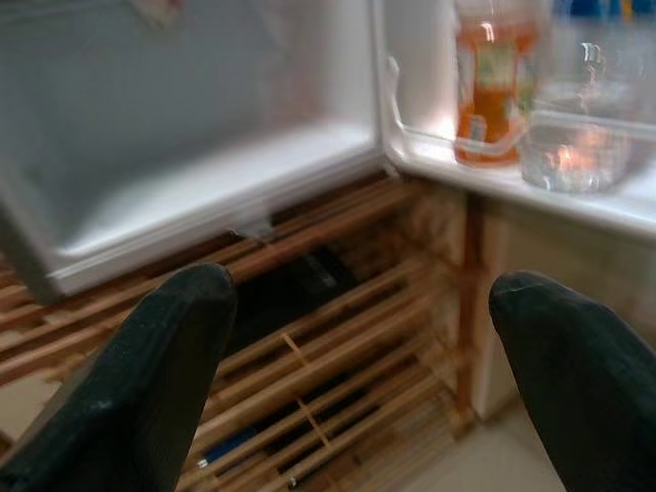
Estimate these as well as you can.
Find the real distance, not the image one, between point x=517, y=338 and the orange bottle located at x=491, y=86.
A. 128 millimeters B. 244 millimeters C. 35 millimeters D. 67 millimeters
B
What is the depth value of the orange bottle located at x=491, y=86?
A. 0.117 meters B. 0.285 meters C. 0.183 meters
B
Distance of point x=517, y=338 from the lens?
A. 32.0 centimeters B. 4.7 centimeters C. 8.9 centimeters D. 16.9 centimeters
C
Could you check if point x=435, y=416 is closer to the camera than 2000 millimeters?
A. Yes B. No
A
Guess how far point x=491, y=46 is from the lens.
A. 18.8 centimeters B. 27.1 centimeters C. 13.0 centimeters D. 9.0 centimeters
B
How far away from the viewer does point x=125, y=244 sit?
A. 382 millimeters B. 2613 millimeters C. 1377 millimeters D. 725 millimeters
A
